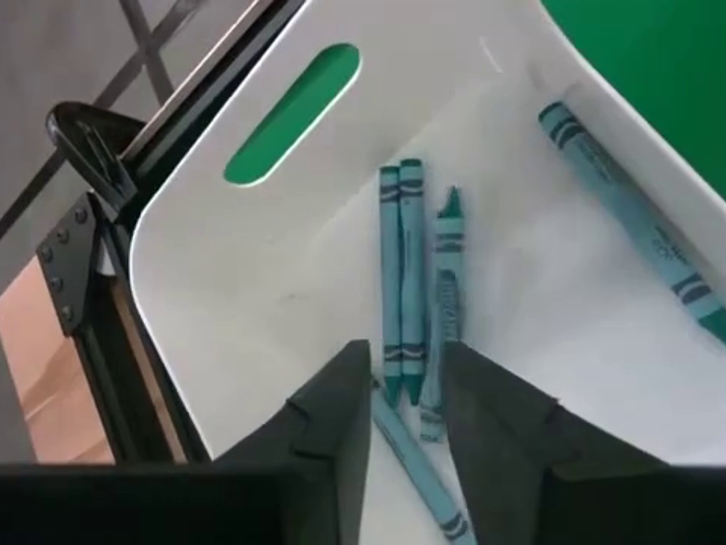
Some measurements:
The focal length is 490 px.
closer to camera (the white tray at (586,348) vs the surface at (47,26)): the white tray at (586,348)
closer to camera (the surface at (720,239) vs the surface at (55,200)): the surface at (720,239)
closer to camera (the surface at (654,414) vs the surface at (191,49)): the surface at (654,414)
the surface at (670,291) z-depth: 15.1 centimetres
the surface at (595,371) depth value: 16.2 centimetres
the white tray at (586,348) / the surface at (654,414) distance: 2.8 centimetres
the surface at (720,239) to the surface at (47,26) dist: 222.9 centimetres
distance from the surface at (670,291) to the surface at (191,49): 154.2 centimetres
